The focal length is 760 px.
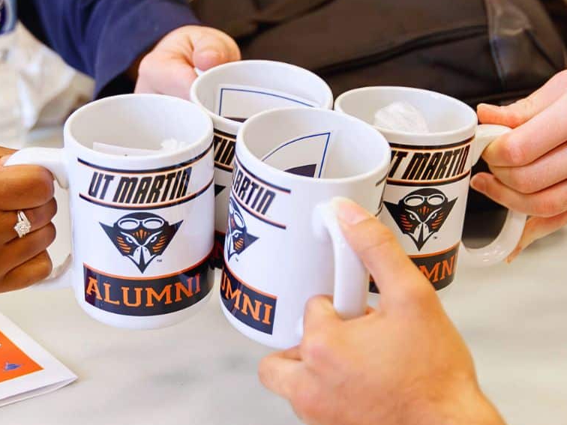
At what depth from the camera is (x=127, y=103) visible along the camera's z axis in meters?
0.57

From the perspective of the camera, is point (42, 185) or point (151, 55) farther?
point (151, 55)

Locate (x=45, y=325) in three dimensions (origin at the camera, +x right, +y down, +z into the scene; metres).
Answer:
(-0.21, 0.10, 0.66)

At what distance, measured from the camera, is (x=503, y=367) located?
0.66m

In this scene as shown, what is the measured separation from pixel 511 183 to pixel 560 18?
37 centimetres

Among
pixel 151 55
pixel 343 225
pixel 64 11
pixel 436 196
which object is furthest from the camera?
pixel 64 11

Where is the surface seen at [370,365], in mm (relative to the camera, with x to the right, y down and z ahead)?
(50, 89, 437)

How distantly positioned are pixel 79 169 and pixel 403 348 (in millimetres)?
237

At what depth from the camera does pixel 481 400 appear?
45cm

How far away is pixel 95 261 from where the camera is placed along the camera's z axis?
0.52 metres

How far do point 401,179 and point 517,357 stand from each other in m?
0.23

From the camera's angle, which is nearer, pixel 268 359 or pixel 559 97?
pixel 268 359

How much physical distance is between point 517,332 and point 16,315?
1.50 feet

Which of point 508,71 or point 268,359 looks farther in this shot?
point 508,71

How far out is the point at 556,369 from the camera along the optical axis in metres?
0.66

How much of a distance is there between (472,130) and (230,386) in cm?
28

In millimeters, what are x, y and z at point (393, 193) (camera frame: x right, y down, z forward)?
(80, -14, 551)

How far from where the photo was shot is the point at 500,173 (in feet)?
2.16

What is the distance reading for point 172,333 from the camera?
673 mm

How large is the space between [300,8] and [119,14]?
8.7 inches

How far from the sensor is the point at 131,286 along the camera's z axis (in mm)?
524

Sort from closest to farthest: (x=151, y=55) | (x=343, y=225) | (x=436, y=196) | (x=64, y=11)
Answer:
(x=343, y=225) → (x=436, y=196) → (x=151, y=55) → (x=64, y=11)

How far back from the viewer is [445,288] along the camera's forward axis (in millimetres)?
608
